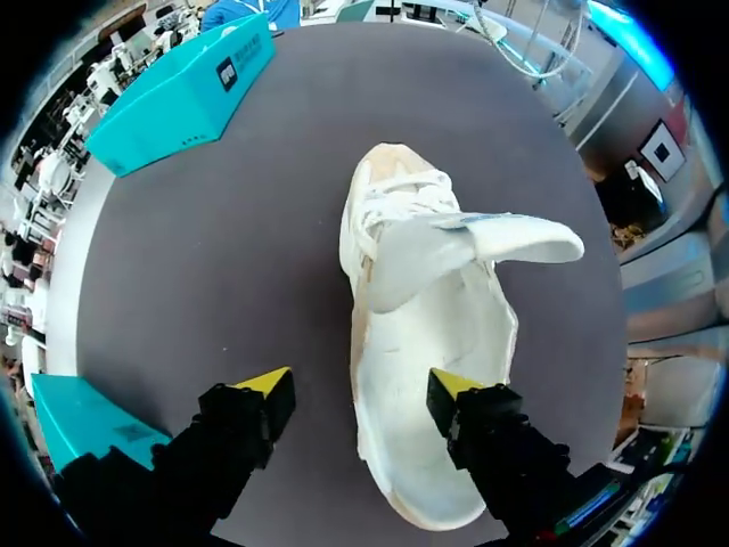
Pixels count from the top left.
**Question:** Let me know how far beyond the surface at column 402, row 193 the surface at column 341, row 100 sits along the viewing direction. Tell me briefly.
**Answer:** Close to 0.139 m.

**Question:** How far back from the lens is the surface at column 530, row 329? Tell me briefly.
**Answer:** Depth: 0.202 m.

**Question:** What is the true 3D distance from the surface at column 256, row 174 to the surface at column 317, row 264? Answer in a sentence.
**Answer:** They're about 0.144 m apart.

